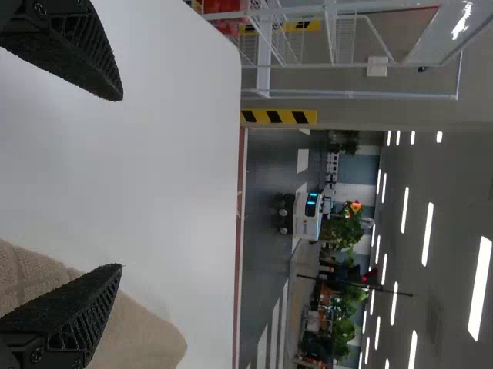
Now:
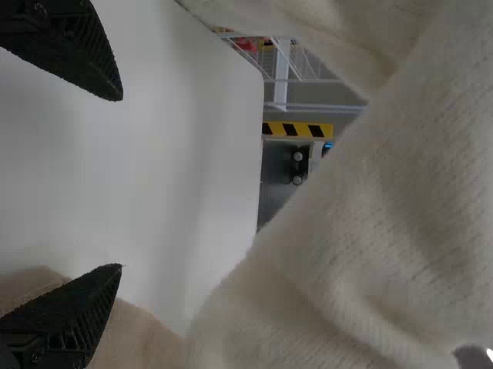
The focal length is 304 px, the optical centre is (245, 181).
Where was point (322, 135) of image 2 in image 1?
[306, 121]
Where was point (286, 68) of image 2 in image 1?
[268, 53]
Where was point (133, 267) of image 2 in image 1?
[100, 243]
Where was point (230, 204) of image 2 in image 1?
[208, 183]
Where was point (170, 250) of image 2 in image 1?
[142, 228]
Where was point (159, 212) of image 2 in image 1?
[128, 186]
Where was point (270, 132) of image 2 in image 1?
[255, 120]
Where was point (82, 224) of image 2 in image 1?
[36, 194]
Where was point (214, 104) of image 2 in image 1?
[186, 77]
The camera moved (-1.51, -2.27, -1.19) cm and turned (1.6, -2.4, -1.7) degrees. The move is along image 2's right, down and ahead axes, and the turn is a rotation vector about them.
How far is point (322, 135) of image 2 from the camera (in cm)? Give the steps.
Match in image 1: (306, 121)
Lens distortion: small
With the camera's turn undone = (306, 121) rotated by (-1.6, 2.4, 1.7) degrees = (321, 131)
Parallax in y = 131 - 135 = -4 px, too small to triangulate
Depth by eye ~ 213.2 cm
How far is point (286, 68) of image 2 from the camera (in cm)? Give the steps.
Match in image 1: (268, 53)
Lens distortion: small
With the camera's turn undone = (268, 53) rotated by (-1.6, 2.4, 1.7) degrees = (284, 63)
Parallax in y = 63 - 68 = -5 px, too small to triangulate
Depth by eye ~ 193.1 cm
